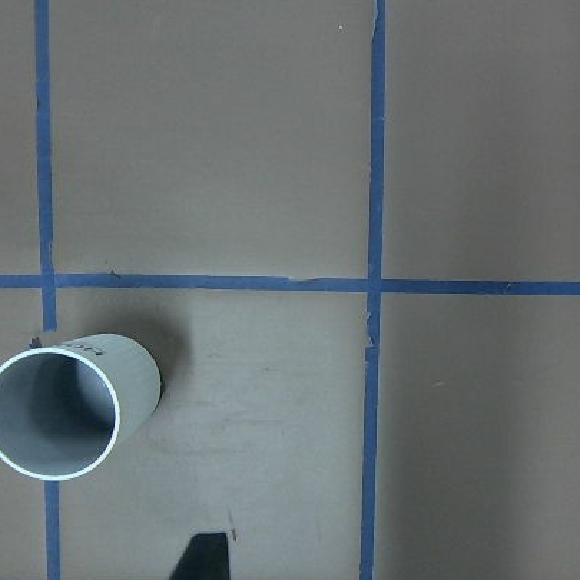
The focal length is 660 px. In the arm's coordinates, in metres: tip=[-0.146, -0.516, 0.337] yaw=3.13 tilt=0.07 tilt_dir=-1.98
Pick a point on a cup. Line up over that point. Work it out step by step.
Cup: pixel (58, 406)
Where the gripper would land: (382, 368)
Offset right in the image ≈ -0.235 m
Offset up in the image ≈ -0.021 m
Image right, in the arm's axes = (cos(yaw), sin(yaw)) = (cos(3.13), sin(3.13)) = (-1.000, 0.012)
Image up, in the arm's axes = (-sin(yaw), cos(yaw)) = (-0.012, -1.000)
Move = offset right × image right + offset up × image up = -0.235 × (-1.000, 0.012) + (-0.021) × (-0.012, -1.000) = (0.235, 0.018) m
New position = tip + move = (-0.146, -0.516) + (0.235, 0.018) = (0.089, -0.498) m
Distance to move = √(0.235² + 0.018²) = 0.236 m
Lined up before moving (within 0.02 m)? 0.236 ≥ 0.02, so no
